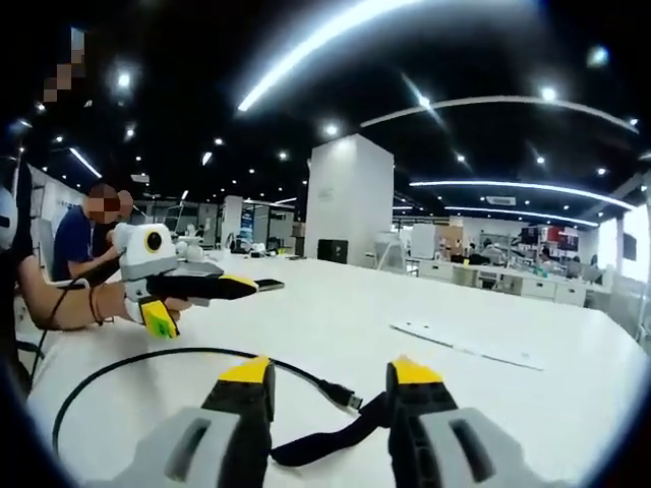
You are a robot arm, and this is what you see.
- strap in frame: YES
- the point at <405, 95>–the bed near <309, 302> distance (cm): Not in this picture
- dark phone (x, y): <267, 287>
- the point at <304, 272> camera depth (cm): 85.2
